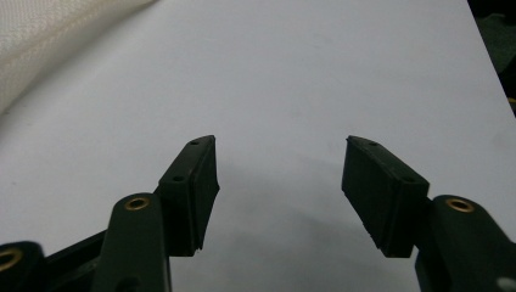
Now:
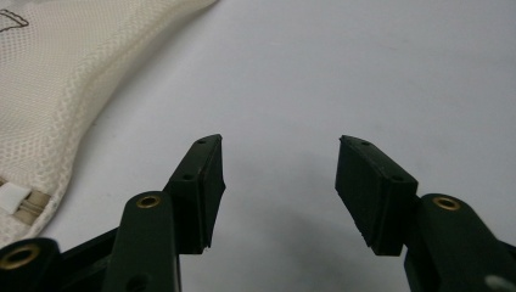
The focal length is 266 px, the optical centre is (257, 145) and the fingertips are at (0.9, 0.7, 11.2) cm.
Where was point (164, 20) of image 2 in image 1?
[95, 10]
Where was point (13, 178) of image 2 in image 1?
out of view
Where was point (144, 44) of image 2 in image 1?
[69, 33]
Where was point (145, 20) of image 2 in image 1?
[71, 7]
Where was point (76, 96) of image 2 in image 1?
out of view
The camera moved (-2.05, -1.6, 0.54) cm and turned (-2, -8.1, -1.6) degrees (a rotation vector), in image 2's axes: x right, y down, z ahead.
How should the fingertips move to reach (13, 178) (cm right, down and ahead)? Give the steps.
Same point in image 1: out of view, so can't triangulate
Depth by eye ≈ 14.7 cm
Right of the camera = (x - centre x) · depth / focal length = (13 - 257) · 14.7 / 266 = -13.5 cm
Down from the camera = (y - centre y) · depth / focal length = (178 - 145) · 14.7 / 266 = 1.8 cm
Offset = (right, down, depth) - fingertips = (-13.5, 1.8, 14.7) - (0.9, 0.7, 11.2) = (-14.4, 1.1, 3.5) cm
Would closing now pinch that exact spot? no
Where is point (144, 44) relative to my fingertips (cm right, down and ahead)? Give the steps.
Same point in image 1: (69, 33)
Lens distortion: small
Without the rotation = (69, 33) rotated by (2, 8.1, 1.6) degrees = (121, 27)
Parallax in x = 121 - 144 = -23 px
Pixels from centre = 121 - 257 = -136 px
Depth = (focal length · move right - pixels from centre · move ahead) / parallax = (266 · (-2.05) - (-136) · 0.54) / (-23) = (-545.3 - (-73.44)) / (-23) = -471.86 / (-23) = 20.5 cm
Right of the camera = (x - centre x) · depth / focal length = (144 - 257) · 20.5 / 266 = -8.7 cm
Down from the camera = (y - centre y) · depth / focal length = (44 - 145) · 20.5 / 266 = -7.8 cm
Offset = (right, down, depth) - fingertips = (-8.7, -7.8, 20.5) - (0.9, 0.7, 11.2) = (-9.6, -8.5, 9.3) cm
Would closing now pinch that exact spot? no
